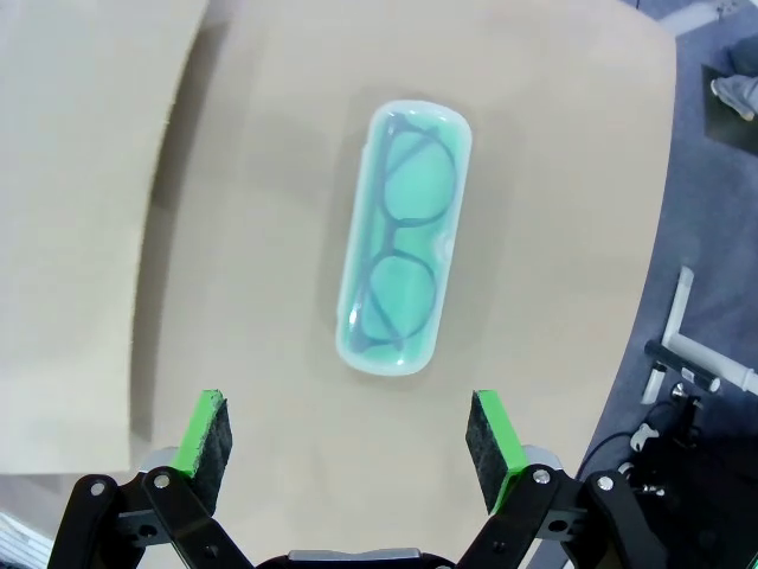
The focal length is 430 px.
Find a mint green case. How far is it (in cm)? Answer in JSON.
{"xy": [417, 151], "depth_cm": 23.3}
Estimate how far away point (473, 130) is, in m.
0.256
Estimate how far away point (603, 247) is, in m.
0.275
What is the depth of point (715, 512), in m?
0.820
